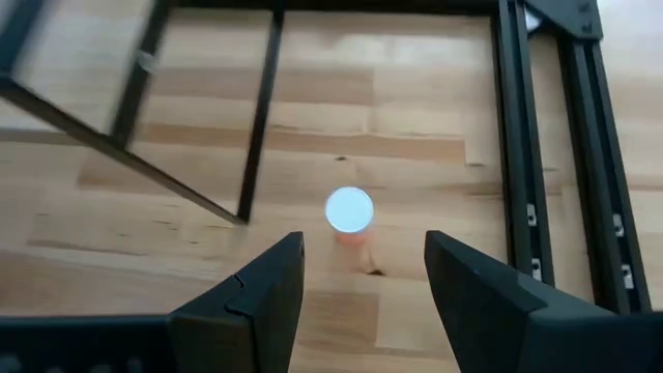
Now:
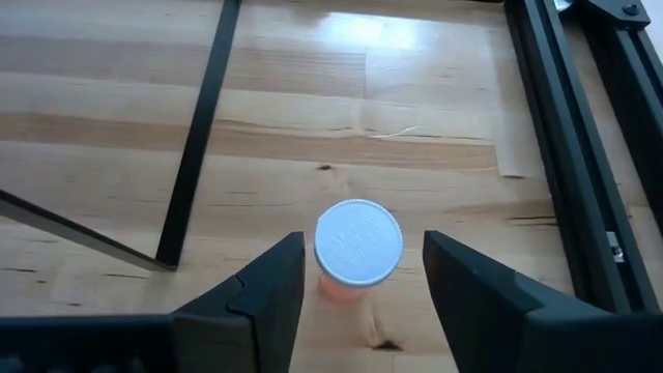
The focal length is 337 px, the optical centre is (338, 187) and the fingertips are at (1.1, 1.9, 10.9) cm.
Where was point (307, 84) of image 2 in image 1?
[330, 96]
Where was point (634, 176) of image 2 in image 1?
[571, 162]
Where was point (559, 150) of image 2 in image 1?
[508, 146]
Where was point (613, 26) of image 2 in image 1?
[572, 40]
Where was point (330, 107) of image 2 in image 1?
[347, 113]
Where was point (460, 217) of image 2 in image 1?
[435, 192]
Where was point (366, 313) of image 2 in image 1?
[364, 252]
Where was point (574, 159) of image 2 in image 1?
[515, 153]
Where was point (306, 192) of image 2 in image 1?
[329, 176]
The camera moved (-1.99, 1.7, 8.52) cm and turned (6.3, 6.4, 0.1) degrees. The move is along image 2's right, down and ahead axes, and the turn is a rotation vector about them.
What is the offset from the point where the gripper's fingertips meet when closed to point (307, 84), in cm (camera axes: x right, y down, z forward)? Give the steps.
In image 1: (330, 96)
Lens distortion: small
Without the rotation = (330, 96) rotated by (-6.3, -6.4, -0.1) degrees = (293, 134)
Shift in y = 134 − 84 = 50 px
Pixels from centre = 134 − 187 = -53 px
Depth = (focal length × move down − pixels from centre × move ahead) ÷ shift = (337 × 1.7 − (-53) × 8.52) ÷ 50 = (572.9 − (-451.56)) ÷ 50 = 1024.46 ÷ 50 = 20.5 cm
Right of the camera = (x − centre x) × depth ÷ focal length = (307 − 338) × 20.5 ÷ 337 = -1.9 cm
Down from the camera = (y − centre y) × depth ÷ focal length = (84 − 187) × 20.5 ÷ 337 = -6.3 cm
From the fingertips = (right, down, depth) − fingertips = (-1.9, -6.3, 20.5) − (1.1, 1.9, 10.9) = (-3.0, -8.2, 9.6) cm
Between the fingers? no
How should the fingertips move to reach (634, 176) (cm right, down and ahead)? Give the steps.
In image 1: (571, 162)
Lens distortion: small
Without the rotation = (571, 162) rotated by (-6.3, -6.4, -0.1) degrees = (519, 199)
Shift in x = 519 − 634 = -115 px
Pixels from centre = 519 − 338 = 181 px
Depth = (focal length × move right − pixels from centre × move ahead) ÷ shift = (337 × (-1.99) − 181 × 8.52) ÷ (-115) = (-670.63 − 1542.12) ÷ (-115) = -2212.75 ÷ (-115) = 19.2 cm
Right of the camera ≈ 17.1 cm
Down from the camera ≈ -0.6 cm
From the fingertips = (right, down, depth) − fingertips = (17.1, -0.6, 19.2) − (1.1, 1.9, 10.9) = (16.0, -2.5, 8.3) cm
Between the fingers? no
